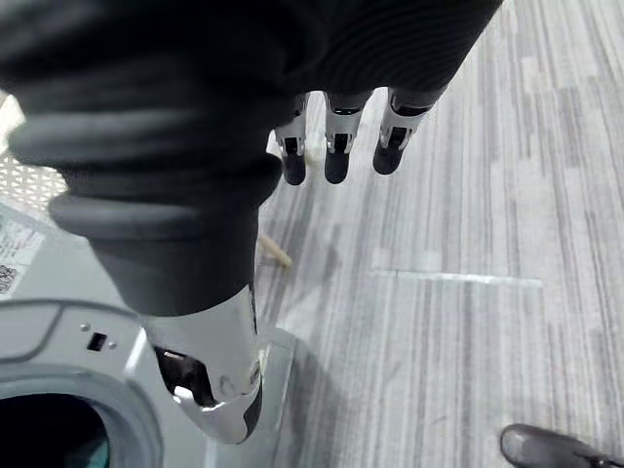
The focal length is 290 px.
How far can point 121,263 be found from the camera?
5.3cm

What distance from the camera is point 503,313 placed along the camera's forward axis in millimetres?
566

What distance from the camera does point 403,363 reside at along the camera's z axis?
1.952 feet

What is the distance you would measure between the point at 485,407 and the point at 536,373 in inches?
4.12

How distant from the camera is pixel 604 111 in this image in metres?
0.668

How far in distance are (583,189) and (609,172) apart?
65 mm

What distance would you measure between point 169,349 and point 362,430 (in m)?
0.625

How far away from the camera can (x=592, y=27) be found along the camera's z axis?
2.569 ft

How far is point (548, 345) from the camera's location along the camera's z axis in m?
0.516

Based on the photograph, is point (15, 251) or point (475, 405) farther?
point (475, 405)

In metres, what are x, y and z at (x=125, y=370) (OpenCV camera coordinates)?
(-0.202, 0.143, 0.331)

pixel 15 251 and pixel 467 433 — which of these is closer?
pixel 15 251

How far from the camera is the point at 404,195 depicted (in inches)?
30.50

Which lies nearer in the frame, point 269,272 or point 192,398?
point 192,398

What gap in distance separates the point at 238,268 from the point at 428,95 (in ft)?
0.277

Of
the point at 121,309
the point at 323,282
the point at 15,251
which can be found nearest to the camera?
the point at 15,251

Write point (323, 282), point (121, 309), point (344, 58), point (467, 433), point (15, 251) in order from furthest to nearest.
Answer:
1. point (323, 282)
2. point (467, 433)
3. point (121, 309)
4. point (15, 251)
5. point (344, 58)

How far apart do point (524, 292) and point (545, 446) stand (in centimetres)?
25.7

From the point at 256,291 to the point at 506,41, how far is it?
3.468 feet

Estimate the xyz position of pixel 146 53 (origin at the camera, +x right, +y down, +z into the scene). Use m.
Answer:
(-0.021, -0.025, 0.039)

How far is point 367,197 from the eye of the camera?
2.696 ft

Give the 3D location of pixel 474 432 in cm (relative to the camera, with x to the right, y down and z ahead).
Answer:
(29.1, 32.3, 50.3)

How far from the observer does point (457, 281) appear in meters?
0.625
